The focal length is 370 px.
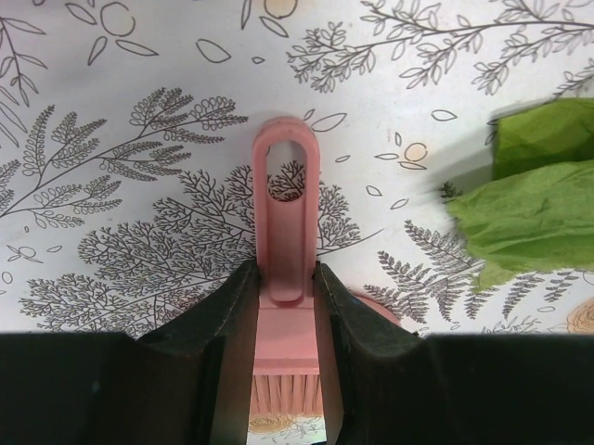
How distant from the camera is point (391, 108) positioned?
0.110 m

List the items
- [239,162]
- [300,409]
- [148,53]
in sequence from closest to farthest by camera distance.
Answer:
[148,53], [239,162], [300,409]

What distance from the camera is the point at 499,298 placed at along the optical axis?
6.94 inches

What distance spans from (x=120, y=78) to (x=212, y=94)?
2.5 centimetres

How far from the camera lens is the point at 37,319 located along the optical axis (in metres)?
0.166

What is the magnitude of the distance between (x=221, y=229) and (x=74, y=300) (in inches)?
3.10

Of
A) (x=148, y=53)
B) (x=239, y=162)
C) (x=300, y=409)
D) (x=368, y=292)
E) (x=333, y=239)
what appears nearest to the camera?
(x=148, y=53)

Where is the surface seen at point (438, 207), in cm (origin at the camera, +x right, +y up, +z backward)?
(5.6, 0.7, -13.7)

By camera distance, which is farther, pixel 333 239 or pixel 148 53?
pixel 333 239

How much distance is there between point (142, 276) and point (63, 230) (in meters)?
0.035

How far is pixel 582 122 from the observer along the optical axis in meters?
0.112

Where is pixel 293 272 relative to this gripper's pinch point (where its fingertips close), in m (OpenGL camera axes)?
(0.003, 0.000, 0.008)

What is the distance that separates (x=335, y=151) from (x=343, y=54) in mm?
30

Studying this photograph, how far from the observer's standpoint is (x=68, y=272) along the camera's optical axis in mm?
147

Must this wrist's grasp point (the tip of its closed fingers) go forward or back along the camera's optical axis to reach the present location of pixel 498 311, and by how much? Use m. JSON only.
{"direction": "forward", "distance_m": 0.035}

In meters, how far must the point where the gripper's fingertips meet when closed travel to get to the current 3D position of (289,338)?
0.041

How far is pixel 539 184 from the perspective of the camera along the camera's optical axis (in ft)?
0.344

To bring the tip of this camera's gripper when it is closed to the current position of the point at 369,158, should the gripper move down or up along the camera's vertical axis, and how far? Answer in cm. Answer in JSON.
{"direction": "up", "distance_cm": 4.1}

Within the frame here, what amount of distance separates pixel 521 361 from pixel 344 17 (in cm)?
9.0

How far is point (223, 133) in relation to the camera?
4.43 inches

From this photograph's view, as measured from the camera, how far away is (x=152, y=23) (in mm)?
92

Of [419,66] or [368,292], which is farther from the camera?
[368,292]

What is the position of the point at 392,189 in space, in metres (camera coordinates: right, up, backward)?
(0.037, 0.013, -0.130)

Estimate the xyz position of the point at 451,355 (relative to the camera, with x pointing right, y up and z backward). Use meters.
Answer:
(0.015, -0.012, -0.033)

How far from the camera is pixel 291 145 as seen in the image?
11.6cm

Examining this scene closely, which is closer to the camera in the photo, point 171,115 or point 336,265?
point 171,115

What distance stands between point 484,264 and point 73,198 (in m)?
0.166
